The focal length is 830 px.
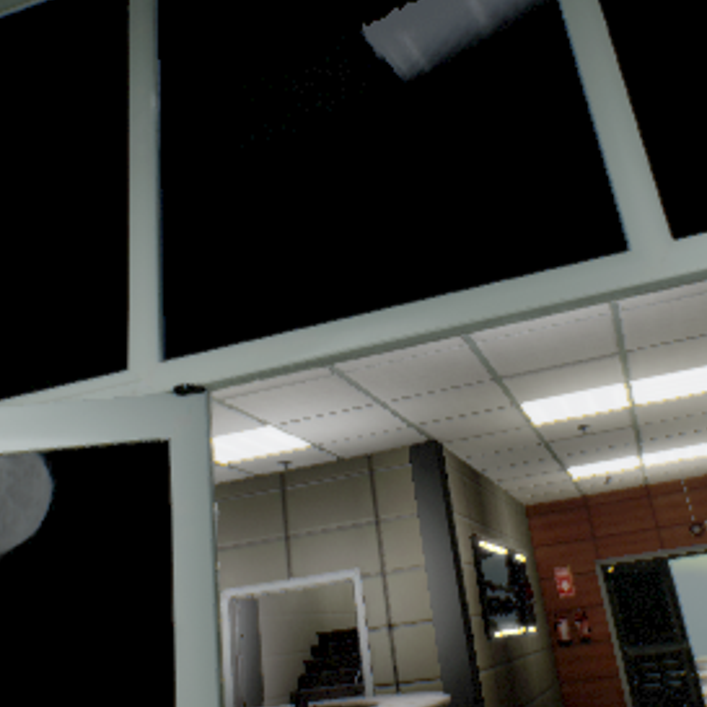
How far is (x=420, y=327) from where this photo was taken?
1.63 meters

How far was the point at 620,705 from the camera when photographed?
13.1 m

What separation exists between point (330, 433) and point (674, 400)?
11.3ft

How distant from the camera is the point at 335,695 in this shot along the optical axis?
1157 centimetres

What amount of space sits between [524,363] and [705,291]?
1523 mm

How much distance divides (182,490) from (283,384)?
454 centimetres

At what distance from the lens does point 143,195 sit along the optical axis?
6.41 feet

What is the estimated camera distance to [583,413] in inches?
328

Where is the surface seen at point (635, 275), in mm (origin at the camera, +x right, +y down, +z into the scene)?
(522, -150, 1510)

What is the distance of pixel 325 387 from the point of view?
6438 mm

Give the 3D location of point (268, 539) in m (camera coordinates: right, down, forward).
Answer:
(-0.89, 1.90, 9.01)

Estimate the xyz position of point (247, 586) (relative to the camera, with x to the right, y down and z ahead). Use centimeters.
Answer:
(-108, 234, 890)

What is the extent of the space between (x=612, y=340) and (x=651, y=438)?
4.40 metres

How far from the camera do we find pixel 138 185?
197 cm

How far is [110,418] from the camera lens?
5.71ft

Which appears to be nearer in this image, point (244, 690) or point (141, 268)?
point (141, 268)

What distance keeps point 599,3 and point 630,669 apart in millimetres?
13475

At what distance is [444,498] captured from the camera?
8.47 meters

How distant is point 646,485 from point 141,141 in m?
13.1
